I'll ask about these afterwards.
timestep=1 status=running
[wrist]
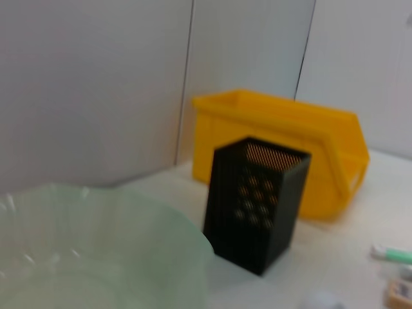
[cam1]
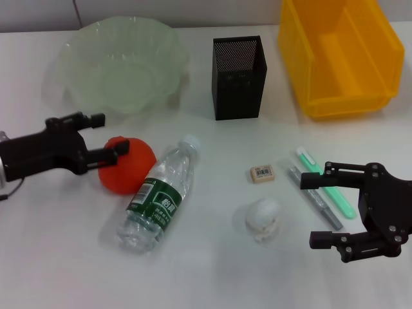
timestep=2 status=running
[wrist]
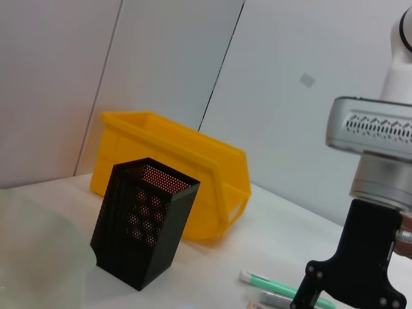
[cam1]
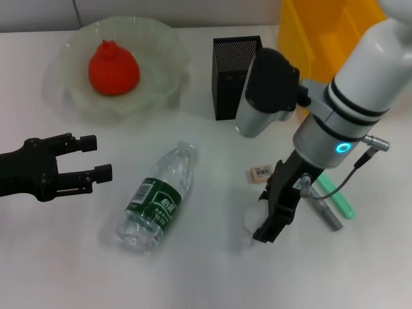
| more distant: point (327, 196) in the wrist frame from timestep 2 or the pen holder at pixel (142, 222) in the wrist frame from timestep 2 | point (327, 196) in the wrist frame from timestep 2 |
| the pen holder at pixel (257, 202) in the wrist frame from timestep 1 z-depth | 14 inches |
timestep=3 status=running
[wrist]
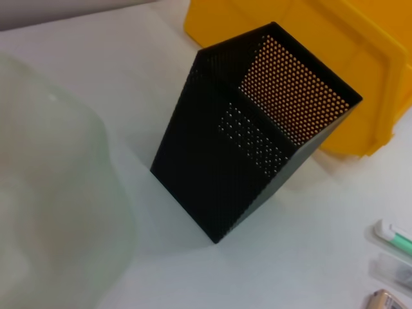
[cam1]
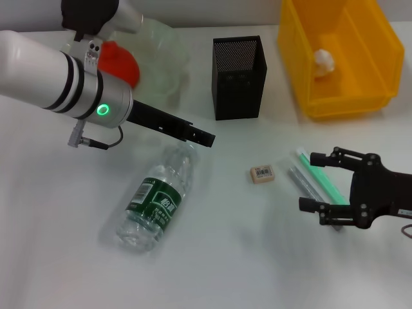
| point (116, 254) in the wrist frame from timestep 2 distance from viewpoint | 16 inches |
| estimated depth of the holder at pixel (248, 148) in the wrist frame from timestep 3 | 8 inches |
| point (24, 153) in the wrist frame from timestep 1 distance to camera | 15 inches |
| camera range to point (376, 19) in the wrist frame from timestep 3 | 15 inches |
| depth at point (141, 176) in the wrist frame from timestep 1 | 21 inches |
